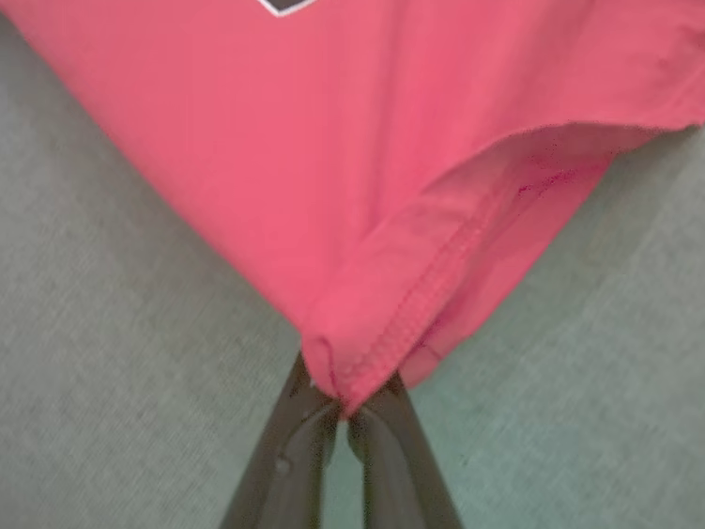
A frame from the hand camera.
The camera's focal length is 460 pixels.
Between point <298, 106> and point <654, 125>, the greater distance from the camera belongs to point <654, 125>.
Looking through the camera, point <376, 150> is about 141 millimeters away.
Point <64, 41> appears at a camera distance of 166 millimeters.
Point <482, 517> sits 152 millimeters from the camera.
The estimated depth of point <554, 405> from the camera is 163 millimeters.
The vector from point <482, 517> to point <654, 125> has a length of 150 millimeters.
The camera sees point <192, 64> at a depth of 157 millimeters.
